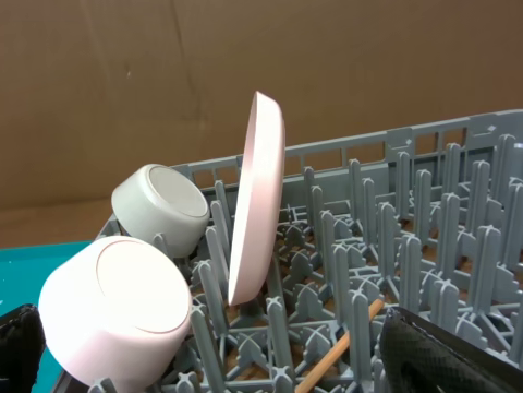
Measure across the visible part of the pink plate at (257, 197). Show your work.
Real span ~ 14.8 cm
Opposite edges: (245, 301), (272, 100)
Apparent span = sqrt((272 - 245)**2 + (301 - 100)**2) = 203 px
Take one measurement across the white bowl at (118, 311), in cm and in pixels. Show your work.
Real span ~ 10.7 cm
Opposite edges: (53, 272), (175, 353)
Apparent span = sqrt((175 - 53)**2 + (353 - 272)**2) = 146 px
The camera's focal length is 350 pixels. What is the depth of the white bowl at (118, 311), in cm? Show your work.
Distance from the camera = focal length * real span / apparent span = 350 * 10.7 / 146 = 25.7 cm
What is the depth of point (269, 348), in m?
0.289
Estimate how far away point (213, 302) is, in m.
0.301
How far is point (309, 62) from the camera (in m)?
0.534
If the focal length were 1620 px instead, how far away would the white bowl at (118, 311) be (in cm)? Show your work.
Distance from the camera = focal length * real span / apparent span = 1620 * 10.7 / 146 = 118.7 cm
